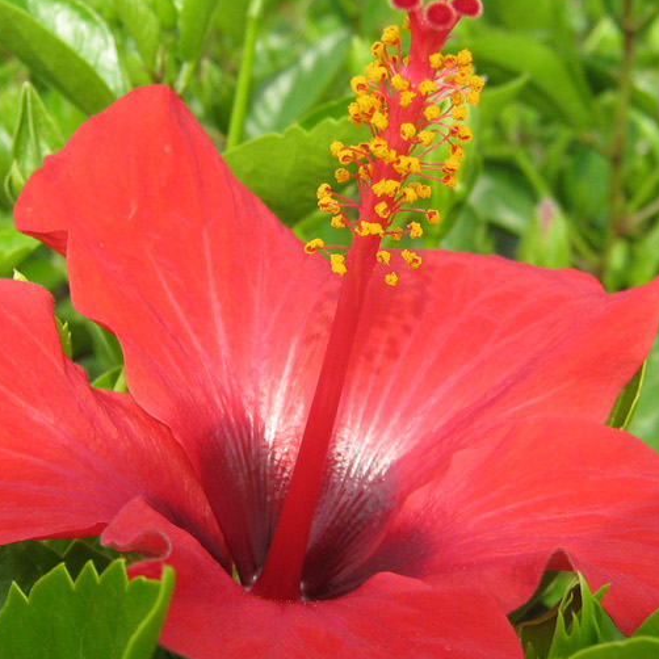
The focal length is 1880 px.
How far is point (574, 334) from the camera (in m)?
0.24
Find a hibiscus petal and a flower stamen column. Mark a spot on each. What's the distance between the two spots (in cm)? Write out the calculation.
Hibiscus petal: pixel (191, 294), depth ≈ 24.2 cm
Flower stamen column: pixel (383, 215), depth ≈ 23.7 cm
Difference across the image ≈ 2.7 cm
Depth difference = 24.2 − 23.7 = 0.5 cm
Total distance = √(difference across the image² + depth difference²) = √(2.7² + 0.5²) = 2.7 cm
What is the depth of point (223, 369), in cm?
24.5
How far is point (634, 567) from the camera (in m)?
0.21
